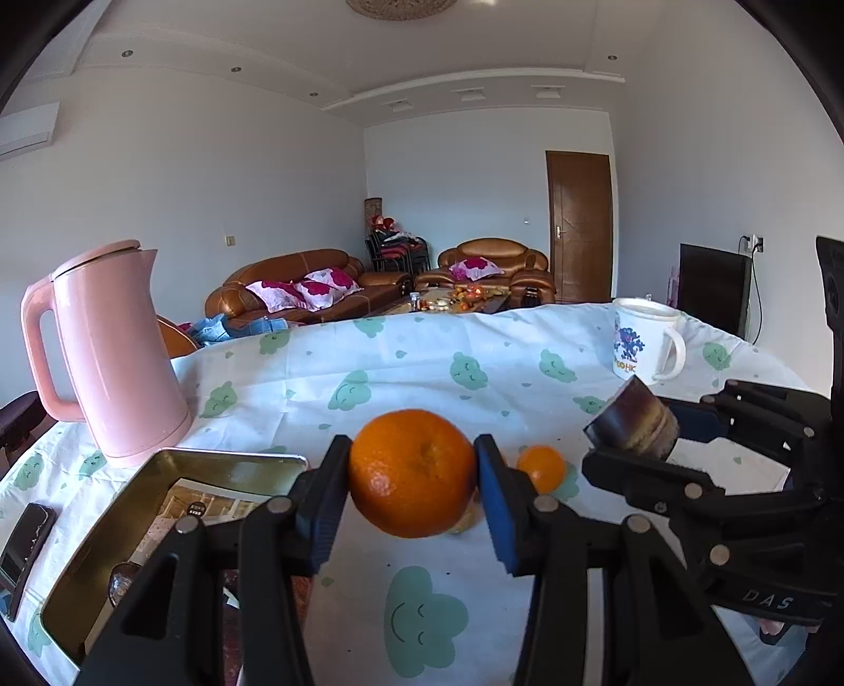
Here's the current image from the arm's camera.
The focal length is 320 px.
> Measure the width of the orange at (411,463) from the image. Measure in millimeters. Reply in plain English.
Approximately 41mm.
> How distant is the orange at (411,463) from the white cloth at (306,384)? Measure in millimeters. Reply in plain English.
roughly 309mm
